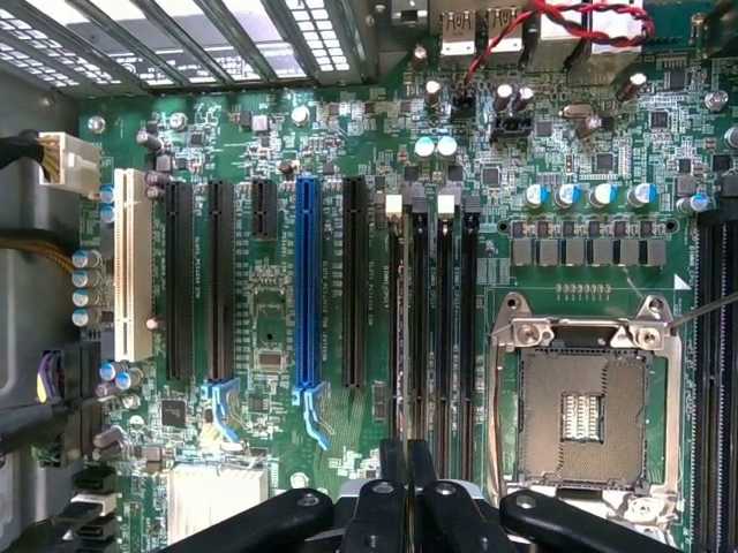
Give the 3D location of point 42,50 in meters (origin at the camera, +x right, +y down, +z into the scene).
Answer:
(-0.124, -0.089, 0.171)

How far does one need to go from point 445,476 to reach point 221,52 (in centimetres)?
19.7

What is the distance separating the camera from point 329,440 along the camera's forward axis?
20.4cm

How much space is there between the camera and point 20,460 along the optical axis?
0.656ft

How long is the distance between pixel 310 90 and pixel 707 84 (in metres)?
0.164

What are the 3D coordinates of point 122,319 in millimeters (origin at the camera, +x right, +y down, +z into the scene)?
(-109, 17, 200)

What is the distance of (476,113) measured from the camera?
193 millimetres

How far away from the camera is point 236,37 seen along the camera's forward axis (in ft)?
0.534

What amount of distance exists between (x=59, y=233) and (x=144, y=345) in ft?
0.223

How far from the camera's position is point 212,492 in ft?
0.666

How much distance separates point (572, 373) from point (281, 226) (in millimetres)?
141

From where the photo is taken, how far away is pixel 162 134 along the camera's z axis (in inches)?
8.35

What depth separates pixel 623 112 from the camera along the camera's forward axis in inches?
7.30

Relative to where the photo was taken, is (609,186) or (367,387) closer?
(609,186)

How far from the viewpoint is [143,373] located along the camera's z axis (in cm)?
21.6

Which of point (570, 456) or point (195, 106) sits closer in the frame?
point (570, 456)

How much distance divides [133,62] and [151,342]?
4.80 inches

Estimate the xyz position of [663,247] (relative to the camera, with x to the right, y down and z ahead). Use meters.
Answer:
(0.117, -0.014, 0.178)

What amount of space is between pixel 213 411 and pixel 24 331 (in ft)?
0.298

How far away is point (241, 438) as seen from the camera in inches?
8.26

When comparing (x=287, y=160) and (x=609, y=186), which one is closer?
(x=609, y=186)
